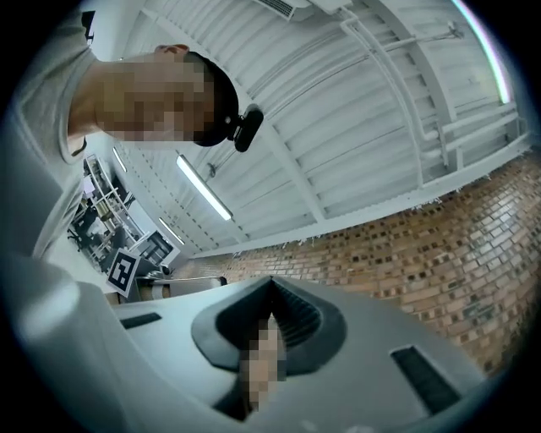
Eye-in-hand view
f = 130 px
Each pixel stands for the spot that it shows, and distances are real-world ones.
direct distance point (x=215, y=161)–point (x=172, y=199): 2.2 meters.
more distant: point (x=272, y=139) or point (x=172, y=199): Point (x=172, y=199).
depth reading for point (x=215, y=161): 1.7 meters.
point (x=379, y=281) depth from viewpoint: 0.6 meters.
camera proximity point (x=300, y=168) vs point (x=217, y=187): Point (x=300, y=168).
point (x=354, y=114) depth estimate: 0.9 meters.
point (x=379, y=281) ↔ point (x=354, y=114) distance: 1.3 meters.
